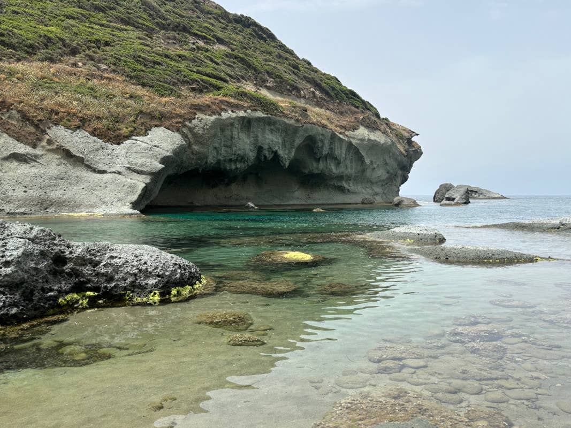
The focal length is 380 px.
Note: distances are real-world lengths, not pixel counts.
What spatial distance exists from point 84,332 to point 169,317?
1364 millimetres

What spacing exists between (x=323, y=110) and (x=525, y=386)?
6436cm

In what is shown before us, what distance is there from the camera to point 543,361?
4909mm

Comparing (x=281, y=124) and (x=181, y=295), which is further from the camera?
(x=281, y=124)

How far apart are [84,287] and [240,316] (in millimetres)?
3601

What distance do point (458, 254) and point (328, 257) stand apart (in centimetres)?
471

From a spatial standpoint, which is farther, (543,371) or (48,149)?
(48,149)

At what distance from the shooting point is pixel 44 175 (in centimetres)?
2925

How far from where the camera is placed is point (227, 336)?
5.74 meters

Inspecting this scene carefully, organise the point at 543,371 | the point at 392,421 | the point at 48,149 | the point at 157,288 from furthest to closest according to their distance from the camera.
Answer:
1. the point at 48,149
2. the point at 157,288
3. the point at 543,371
4. the point at 392,421

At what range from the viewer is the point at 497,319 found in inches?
261

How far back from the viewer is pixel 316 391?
4.09 meters

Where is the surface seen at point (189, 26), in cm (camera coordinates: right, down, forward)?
(-1665, -3258, 6538)

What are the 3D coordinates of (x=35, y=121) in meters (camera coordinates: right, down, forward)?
(-20.56, -7.59, 30.72)

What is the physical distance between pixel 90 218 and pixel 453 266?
24080mm

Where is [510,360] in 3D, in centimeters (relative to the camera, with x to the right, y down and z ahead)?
(290, 189, 492)

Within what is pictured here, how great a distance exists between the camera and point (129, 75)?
1725 inches

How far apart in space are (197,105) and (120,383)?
133 feet

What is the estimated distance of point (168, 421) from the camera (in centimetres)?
348

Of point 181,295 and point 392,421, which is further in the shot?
point 181,295

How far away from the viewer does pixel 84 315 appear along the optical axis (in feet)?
22.5

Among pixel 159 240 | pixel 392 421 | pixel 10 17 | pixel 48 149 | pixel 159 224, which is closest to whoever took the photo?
pixel 392 421

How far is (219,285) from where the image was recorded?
914cm
